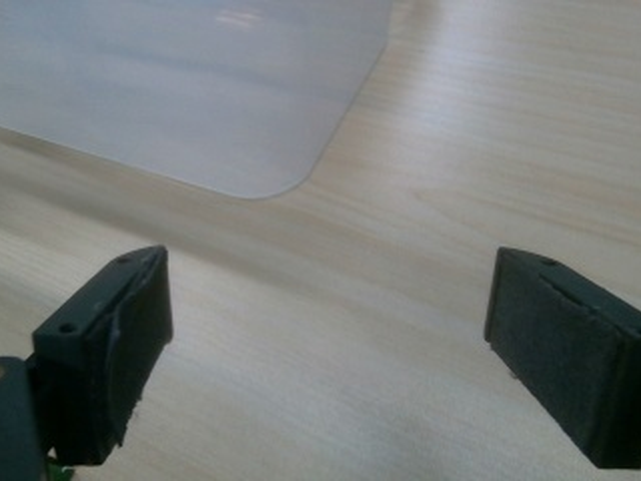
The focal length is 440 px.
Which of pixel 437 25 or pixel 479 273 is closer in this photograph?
pixel 479 273

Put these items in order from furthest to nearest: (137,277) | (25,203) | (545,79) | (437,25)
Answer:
(437,25)
(545,79)
(25,203)
(137,277)

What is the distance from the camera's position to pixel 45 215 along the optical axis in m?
0.193

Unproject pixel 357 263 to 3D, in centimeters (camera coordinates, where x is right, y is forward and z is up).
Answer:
(1.5, 17.9, -0.9)

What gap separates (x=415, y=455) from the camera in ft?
0.444

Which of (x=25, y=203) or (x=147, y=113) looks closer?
(x=25, y=203)

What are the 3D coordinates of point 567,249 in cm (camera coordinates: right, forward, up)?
(10.0, 18.4, -0.4)

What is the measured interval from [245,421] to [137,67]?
0.232m

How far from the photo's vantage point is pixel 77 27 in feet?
0.989

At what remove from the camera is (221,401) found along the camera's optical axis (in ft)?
0.471

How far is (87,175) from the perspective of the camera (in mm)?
209

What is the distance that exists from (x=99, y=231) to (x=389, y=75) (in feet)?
0.599

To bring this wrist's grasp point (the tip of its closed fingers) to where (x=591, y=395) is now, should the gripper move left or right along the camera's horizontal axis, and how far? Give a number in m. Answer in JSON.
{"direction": "right", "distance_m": 0.043}

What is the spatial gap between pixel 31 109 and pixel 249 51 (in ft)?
0.449

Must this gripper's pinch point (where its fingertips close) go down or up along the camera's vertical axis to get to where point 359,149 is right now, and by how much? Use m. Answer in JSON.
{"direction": "up", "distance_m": 0.052}

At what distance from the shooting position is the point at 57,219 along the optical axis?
0.192 meters

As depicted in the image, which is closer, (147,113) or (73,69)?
(147,113)

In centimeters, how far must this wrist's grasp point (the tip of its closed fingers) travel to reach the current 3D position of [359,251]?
7.1

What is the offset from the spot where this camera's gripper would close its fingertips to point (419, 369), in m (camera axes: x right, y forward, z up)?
(0.033, 0.039, -0.038)

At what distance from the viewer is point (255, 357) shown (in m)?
0.153

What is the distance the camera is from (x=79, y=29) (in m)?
0.300

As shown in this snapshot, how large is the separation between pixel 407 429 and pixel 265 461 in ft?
0.150

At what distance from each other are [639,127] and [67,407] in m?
0.274

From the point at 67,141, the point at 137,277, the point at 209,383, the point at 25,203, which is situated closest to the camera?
the point at 137,277

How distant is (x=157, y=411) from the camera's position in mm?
141

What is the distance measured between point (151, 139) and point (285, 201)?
0.283 feet

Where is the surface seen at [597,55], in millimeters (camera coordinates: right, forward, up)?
(166, 273, 111)
